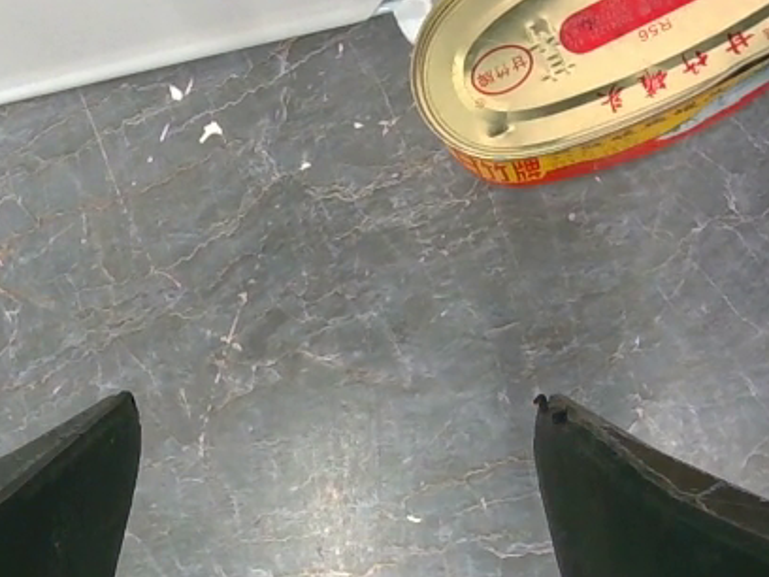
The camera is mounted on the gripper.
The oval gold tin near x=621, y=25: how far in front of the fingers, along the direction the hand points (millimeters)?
133 millimeters
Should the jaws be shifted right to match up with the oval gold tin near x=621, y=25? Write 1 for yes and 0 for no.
1
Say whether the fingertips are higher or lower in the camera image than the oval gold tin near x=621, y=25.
lower
